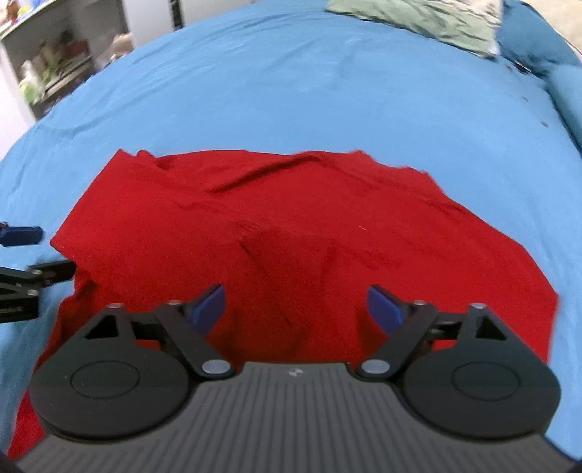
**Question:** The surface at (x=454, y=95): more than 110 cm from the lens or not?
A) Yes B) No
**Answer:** B

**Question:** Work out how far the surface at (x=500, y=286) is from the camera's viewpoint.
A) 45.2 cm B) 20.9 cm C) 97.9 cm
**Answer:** B

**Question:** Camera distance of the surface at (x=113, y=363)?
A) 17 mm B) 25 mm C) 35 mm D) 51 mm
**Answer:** D

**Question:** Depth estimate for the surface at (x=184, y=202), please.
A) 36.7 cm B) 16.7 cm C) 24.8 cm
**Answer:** C

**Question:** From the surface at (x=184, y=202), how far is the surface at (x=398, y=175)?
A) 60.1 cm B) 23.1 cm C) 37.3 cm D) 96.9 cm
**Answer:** B

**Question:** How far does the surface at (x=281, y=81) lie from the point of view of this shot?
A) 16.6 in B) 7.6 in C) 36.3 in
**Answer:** A

